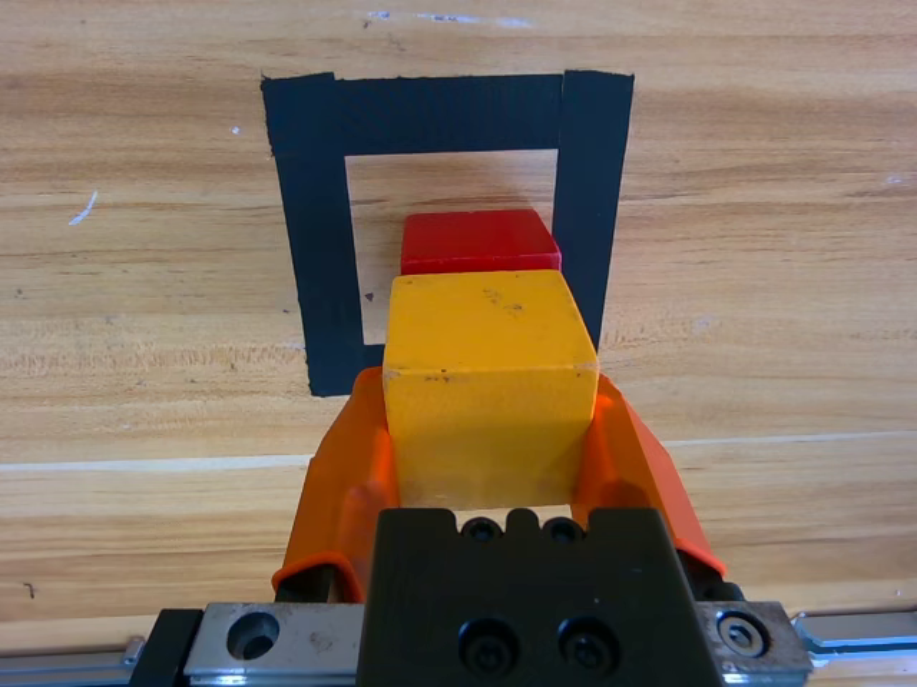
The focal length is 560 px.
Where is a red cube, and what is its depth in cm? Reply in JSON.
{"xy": [479, 244], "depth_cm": 14.7}
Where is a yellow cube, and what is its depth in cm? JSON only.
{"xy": [490, 375], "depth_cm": 11.0}
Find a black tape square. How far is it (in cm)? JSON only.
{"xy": [324, 229], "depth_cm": 17.2}
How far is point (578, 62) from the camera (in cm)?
15.2
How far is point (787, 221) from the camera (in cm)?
17.8
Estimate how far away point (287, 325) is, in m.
0.188
